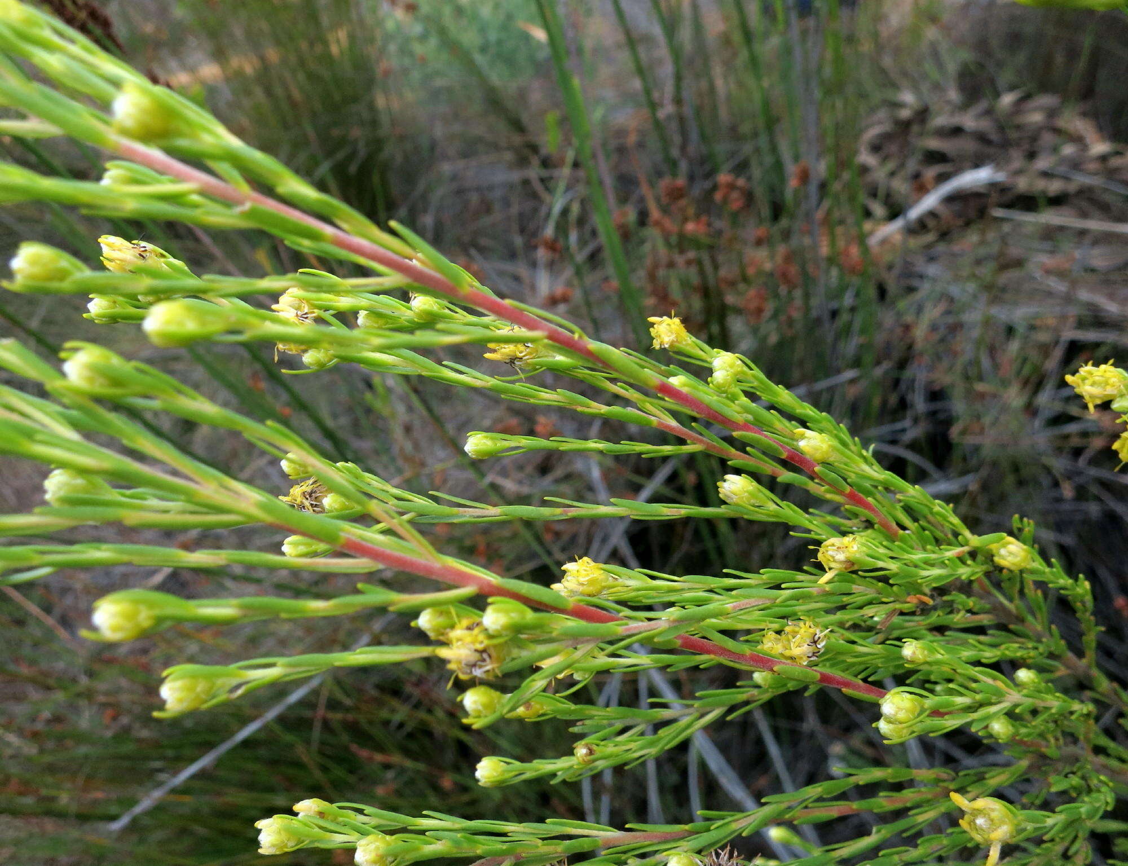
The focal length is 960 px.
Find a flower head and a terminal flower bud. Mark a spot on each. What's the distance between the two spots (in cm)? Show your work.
Flower head: at (42, 264), depth ≈ 15.4 cm
Terminal flower bud: at (184, 321), depth ≈ 14.8 cm
Gap across the image ≈ 2.7 cm
Depth gap = 15.4 - 14.8 = 0.6 cm
Straight-line distance = √(gap across the image² + depth gap²) = √(2.7² + 0.6²) = 2.8 cm
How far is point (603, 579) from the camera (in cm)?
20.3
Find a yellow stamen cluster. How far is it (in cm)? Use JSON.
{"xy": [471, 651], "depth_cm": 15.6}
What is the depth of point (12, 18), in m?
0.14
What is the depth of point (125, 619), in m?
0.14
